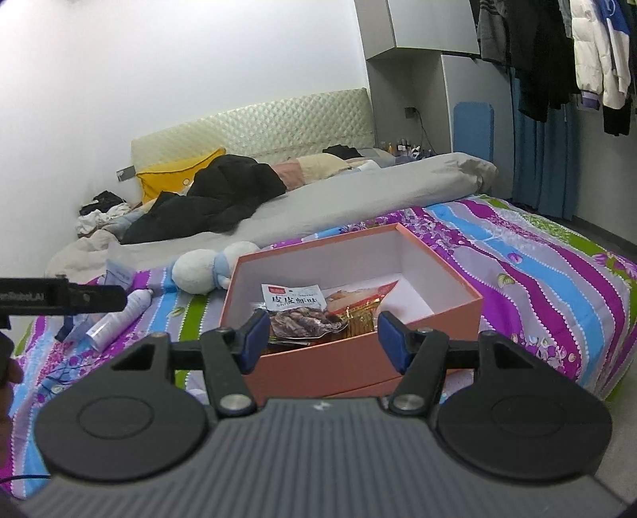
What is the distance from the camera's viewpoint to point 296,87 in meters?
1.93

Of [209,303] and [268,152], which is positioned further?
[268,152]

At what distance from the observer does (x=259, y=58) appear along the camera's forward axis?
179.3 cm

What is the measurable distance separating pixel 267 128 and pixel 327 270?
163.5cm

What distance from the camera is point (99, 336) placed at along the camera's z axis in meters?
0.48

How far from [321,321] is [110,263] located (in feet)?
1.76

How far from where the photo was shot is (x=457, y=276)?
1.223ft

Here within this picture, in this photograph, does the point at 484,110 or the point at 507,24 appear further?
the point at 484,110

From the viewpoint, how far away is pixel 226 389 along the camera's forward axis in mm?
60

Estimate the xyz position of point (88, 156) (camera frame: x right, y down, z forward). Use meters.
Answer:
(-1.853, -0.705, 1.691)

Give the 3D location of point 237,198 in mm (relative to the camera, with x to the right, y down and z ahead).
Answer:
(-325, -178, 1061)

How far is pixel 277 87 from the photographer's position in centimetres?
190.2

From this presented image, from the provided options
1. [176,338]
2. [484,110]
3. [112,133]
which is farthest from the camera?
[112,133]

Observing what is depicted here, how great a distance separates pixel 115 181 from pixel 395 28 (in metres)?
2.28

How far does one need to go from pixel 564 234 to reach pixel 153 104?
2.43 metres

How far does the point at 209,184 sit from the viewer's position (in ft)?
3.45

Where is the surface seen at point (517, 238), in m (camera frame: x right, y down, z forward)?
(0.495, -0.021, 0.639)

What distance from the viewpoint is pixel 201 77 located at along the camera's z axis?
1743 millimetres

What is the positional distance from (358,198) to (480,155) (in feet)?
3.91

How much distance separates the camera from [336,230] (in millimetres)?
757

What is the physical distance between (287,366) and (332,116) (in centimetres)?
199.4

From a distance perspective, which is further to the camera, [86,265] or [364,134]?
[364,134]

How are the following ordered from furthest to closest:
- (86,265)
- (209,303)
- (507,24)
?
(507,24) → (86,265) → (209,303)
